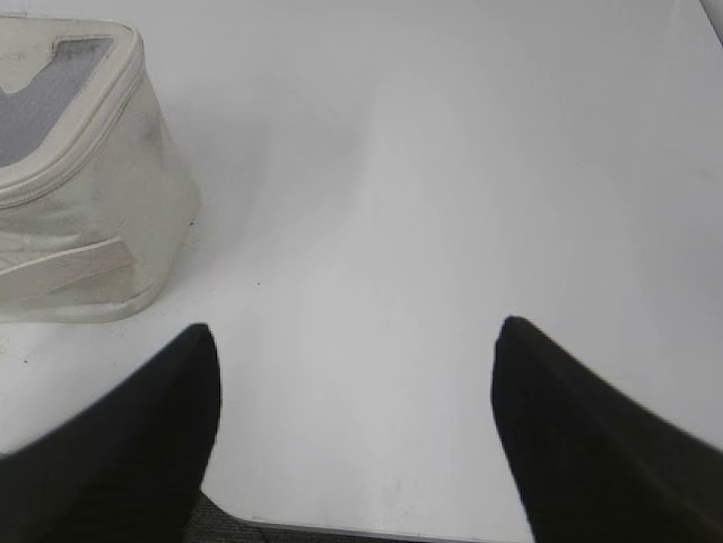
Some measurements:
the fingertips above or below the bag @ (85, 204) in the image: Below.
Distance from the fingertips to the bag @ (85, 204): 23.7 centimeters.
